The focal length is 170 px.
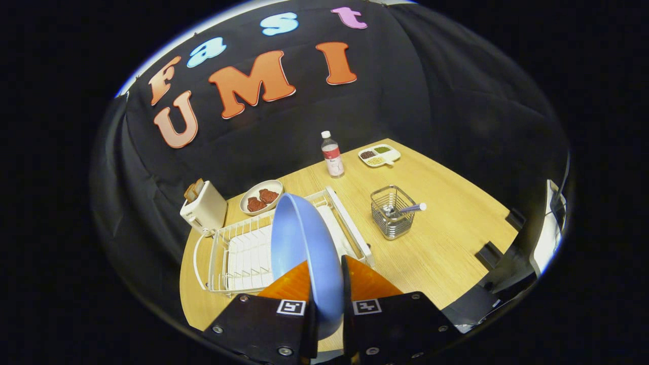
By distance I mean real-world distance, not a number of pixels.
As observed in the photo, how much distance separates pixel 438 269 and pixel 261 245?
44.2 centimetres

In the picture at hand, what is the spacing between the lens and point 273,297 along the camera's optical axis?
71 mm

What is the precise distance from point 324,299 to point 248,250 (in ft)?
1.359

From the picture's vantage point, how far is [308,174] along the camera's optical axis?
708mm

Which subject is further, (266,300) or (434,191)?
(434,191)

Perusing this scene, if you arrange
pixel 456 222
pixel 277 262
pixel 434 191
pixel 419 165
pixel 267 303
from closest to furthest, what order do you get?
pixel 267 303 → pixel 277 262 → pixel 456 222 → pixel 434 191 → pixel 419 165

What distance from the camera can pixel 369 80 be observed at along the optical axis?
0.613 meters

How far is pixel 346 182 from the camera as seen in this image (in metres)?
0.592

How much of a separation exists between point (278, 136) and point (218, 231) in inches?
20.18

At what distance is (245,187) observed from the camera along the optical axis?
30.67 inches

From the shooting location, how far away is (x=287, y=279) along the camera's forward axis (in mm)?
94

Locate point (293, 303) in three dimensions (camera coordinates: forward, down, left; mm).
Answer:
(63, 66, 18)

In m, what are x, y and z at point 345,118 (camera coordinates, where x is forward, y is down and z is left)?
(0.711, -0.382, -0.077)

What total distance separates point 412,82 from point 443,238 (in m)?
0.858

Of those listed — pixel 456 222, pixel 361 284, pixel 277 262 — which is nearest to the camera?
pixel 361 284

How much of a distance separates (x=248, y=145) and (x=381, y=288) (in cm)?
76.2

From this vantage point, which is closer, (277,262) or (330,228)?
(277,262)

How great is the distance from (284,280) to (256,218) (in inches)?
14.43

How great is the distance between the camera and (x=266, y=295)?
2.85 inches

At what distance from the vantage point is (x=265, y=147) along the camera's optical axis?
69.3 cm

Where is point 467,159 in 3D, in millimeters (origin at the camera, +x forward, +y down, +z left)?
(675, -190, -778)

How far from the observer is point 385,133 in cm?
80.7

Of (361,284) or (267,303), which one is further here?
(361,284)
